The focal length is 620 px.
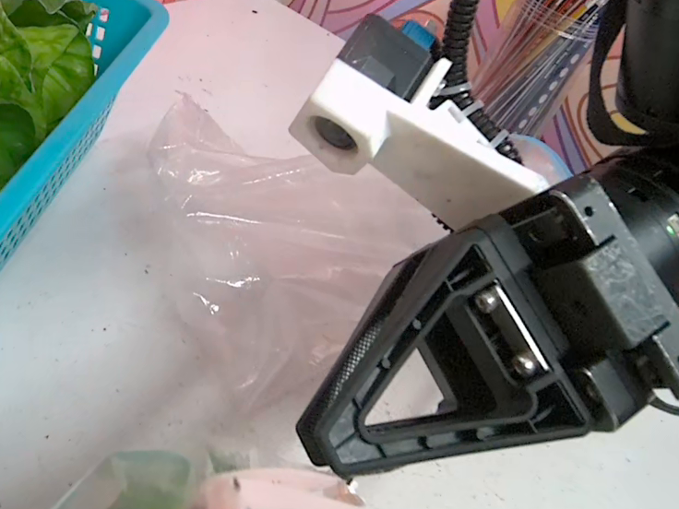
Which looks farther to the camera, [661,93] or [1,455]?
[1,455]

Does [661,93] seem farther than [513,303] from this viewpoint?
Yes

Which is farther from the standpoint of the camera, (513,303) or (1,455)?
(1,455)

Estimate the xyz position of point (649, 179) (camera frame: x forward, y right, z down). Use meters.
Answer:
(0.253, 0.109, -0.027)

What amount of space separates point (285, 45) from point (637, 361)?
1.927 ft

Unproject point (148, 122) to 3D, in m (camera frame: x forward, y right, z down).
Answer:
(0.509, -0.165, -0.107)

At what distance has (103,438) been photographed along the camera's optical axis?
0.30 metres

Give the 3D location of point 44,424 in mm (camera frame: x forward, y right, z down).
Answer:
(292, -146, 79)

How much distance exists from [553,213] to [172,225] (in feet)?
0.93

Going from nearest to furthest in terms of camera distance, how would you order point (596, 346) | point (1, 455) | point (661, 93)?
point (596, 346) → point (661, 93) → point (1, 455)

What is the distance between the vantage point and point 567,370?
21.6cm

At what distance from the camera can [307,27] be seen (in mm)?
774

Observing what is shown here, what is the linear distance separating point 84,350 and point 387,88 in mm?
216

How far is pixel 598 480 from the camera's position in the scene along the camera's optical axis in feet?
1.38

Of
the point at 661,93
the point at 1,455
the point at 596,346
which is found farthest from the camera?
the point at 1,455

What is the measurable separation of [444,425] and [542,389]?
0.03 meters

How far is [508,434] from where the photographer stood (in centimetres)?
21.6

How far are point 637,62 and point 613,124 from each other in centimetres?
2.8

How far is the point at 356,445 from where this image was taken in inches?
8.22

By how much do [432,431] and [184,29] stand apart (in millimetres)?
564

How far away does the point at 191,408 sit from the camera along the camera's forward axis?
1.094 ft

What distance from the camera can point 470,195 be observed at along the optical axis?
24.7 cm

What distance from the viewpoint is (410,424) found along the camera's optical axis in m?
0.21
